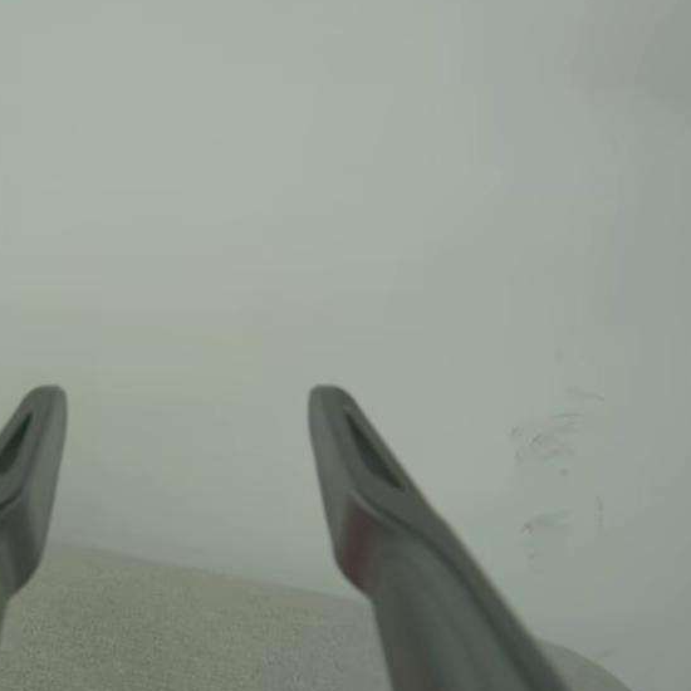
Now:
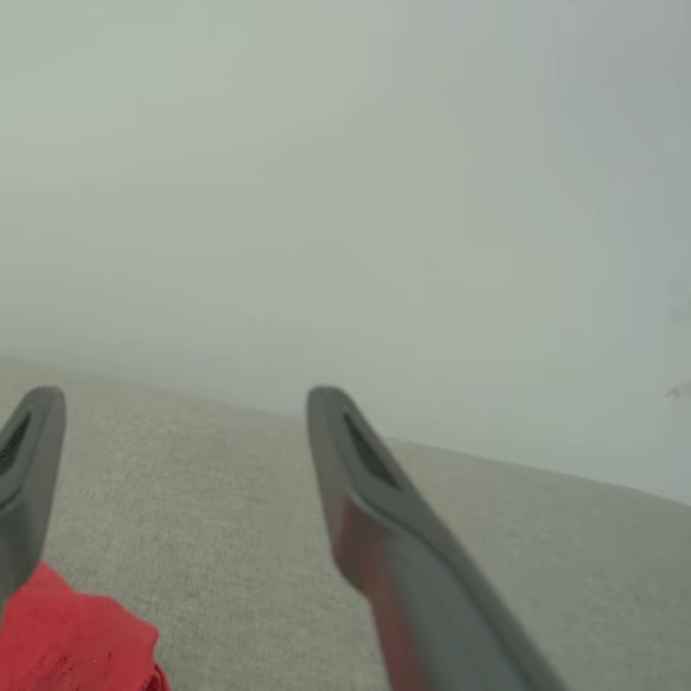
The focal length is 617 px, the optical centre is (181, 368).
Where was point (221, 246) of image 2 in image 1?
[120, 398]
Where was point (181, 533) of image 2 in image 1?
out of view
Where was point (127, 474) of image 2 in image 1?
[14, 642]
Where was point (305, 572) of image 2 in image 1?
out of view
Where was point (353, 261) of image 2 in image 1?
[240, 413]
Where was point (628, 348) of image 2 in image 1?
[483, 489]
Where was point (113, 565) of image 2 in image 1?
out of view
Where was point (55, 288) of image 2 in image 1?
out of view
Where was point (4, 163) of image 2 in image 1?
out of view
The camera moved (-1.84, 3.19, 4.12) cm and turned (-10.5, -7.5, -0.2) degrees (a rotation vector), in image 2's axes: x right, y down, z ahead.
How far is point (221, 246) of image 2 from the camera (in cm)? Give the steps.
Same point in image 1: (120, 398)
Lens distortion: small
With the camera's turn undone = (120, 398) rotated by (10.5, 7.5, 0.2) degrees = (201, 284)
Disparity in y = 284 - 246 = 38 px
Pixels from centre = 284 - 368 = -84 px
Depth = (focal length * move down - pixels from centre * move ahead) / disparity = (617 * 3.19 - (-84) * 4.12) / 38 = (1968.23 - (-346.08)) / 38 = 2314.31 / 38 = 60.9 cm
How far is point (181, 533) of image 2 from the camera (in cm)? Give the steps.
Same point in image 1: out of view, so can't triangulate
Depth ~ 31.4 cm
